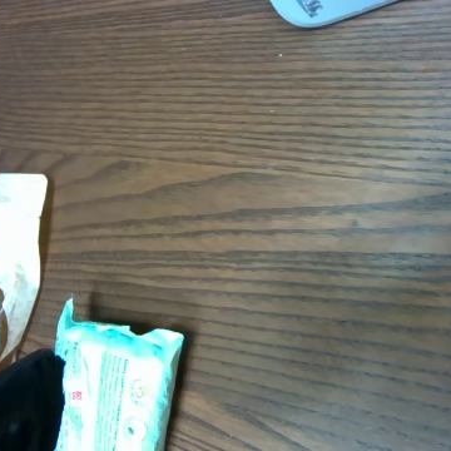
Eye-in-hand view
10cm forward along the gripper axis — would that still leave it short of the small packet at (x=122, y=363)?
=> no
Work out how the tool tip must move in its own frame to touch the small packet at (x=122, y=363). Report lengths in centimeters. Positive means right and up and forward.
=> -7.8, -7.6, 8.2
